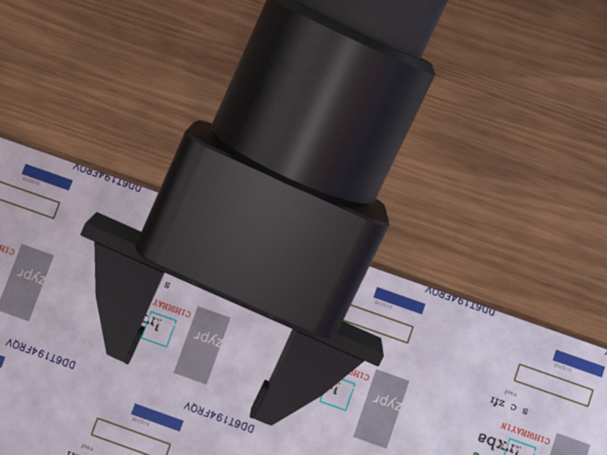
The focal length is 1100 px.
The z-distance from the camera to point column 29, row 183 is 166.0 cm.
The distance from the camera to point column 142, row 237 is 43.5 cm.
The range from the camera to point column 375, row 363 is 45.5 cm.
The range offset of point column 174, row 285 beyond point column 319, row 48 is 124.0 cm.
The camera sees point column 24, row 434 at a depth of 161.6 cm.
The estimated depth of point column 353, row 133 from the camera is 41.1 cm.
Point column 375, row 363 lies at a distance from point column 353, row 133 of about 10.2 cm.
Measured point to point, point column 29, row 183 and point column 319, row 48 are 132.5 cm apart.
